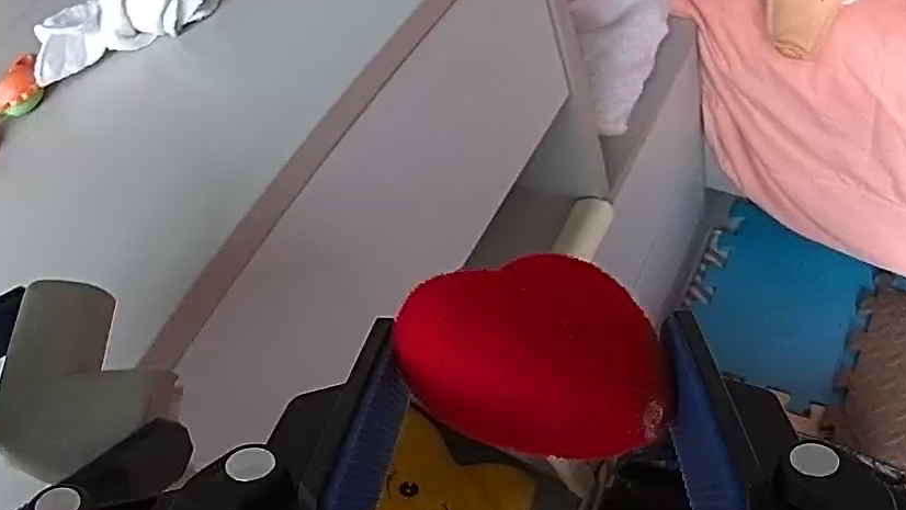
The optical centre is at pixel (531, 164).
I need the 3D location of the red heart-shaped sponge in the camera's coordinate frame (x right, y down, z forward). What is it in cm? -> (0.0, 2.9, 10.0)
